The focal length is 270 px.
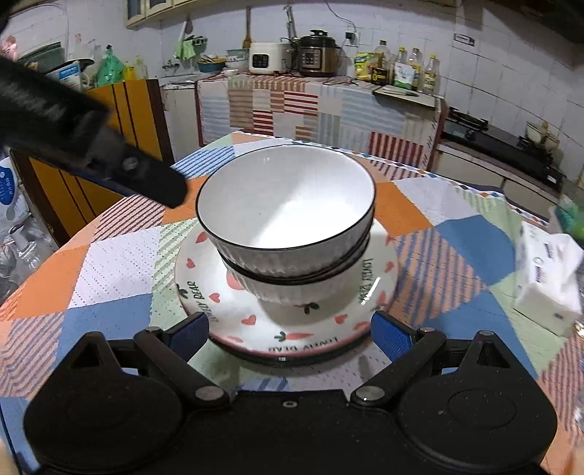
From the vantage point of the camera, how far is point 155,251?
1.029ft

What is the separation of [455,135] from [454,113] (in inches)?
8.08

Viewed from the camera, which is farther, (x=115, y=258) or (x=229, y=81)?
(x=229, y=81)

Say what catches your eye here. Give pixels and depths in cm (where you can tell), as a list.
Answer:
- plate (285, 329): 20.8 cm
- tissue box (548, 278)
- bowls (287, 227)

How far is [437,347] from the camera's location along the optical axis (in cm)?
7.6

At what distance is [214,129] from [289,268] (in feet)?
5.33

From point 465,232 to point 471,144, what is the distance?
935 millimetres

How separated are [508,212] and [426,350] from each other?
468mm

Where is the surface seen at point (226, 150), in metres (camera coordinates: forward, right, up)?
(0.529, -0.129, 0.214)

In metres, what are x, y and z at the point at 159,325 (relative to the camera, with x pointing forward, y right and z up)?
(0.239, -0.127, -0.070)

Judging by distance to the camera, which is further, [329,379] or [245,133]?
[245,133]

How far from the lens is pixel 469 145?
94.2 cm

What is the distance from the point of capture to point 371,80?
1208mm

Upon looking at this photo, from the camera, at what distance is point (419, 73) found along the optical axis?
43.10 inches

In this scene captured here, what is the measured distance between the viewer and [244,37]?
1400mm

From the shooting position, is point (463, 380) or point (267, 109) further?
point (267, 109)

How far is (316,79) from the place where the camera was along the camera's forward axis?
117.7 cm

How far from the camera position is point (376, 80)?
1.17 meters
